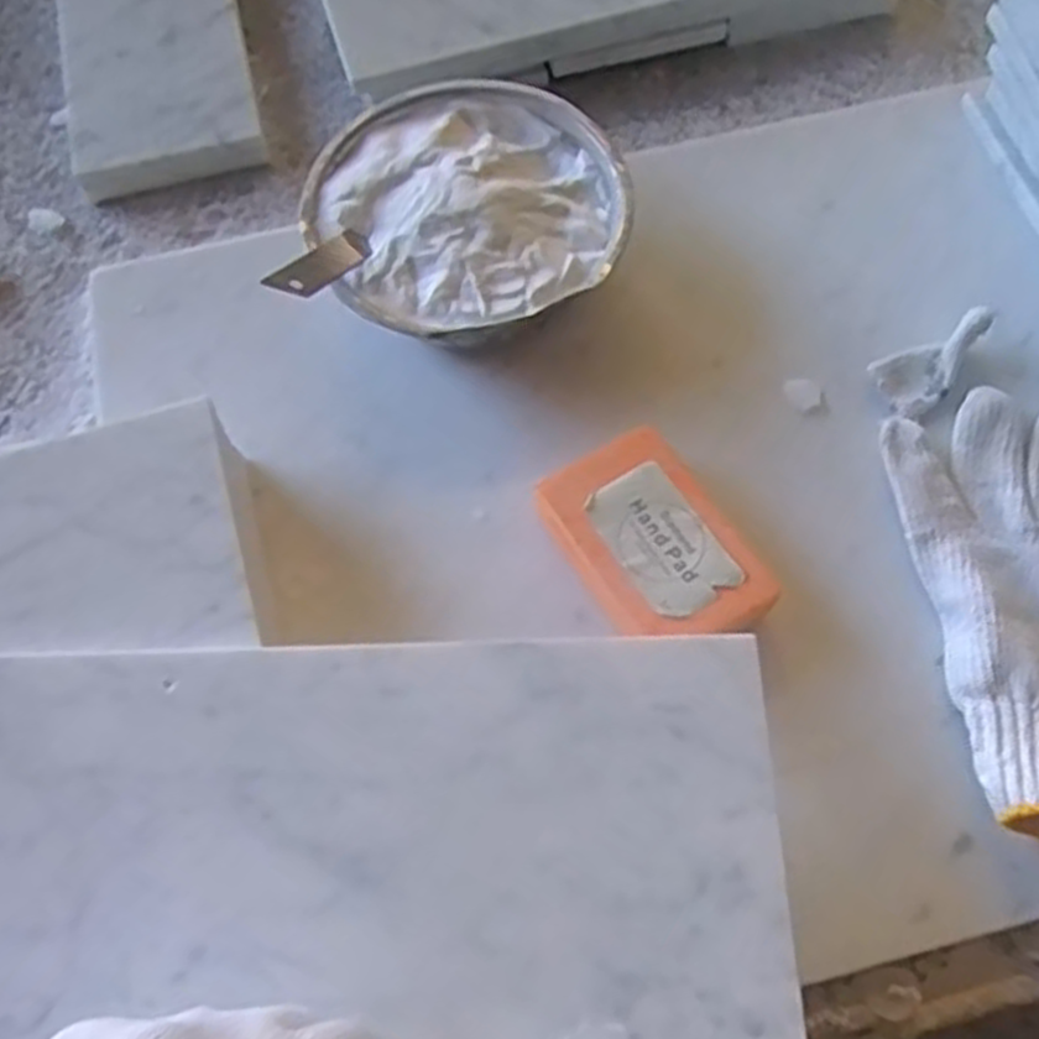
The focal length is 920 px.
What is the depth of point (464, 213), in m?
0.412
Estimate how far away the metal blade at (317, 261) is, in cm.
39.3
